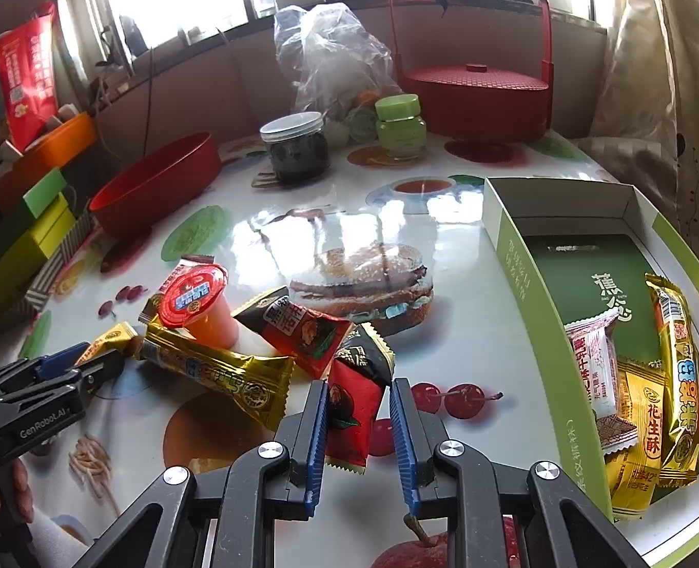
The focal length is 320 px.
Question: Where along the depth axis is the surface at x=163, y=405, counting from the camera, in millimetres? A rough figure will do. Number only.
Answer: 159

Question: Which of the surface at x=141, y=449 and the surface at x=413, y=122 is at the front, depth-wise?
Answer: surface at x=141, y=449

Question: Find the distance between the surface at x=239, y=555 and the camera. Measure in millimetres. A rough figure will do. Number only.
Answer: 40

Question: Which sits closer to the camera, the surface at x=443, y=101 or the surface at x=436, y=334, in this frame?
Answer: surface at x=436, y=334

Question: How far does the camera sit from the surface at x=114, y=218, in millimetres? A rough figure will do. Number only.
Answer: 318

Question: I'd like to know the distance between the surface at x=436, y=334 and the surface at x=163, y=405. Measure in millimetres. A rough figure will do. Number only.
Answer: 168

Question: Roughly how far is the surface at x=114, y=218 from the surface at x=141, y=449 in the actual scene, in millimetres? A rough figure will do. Number only.
Answer: 312

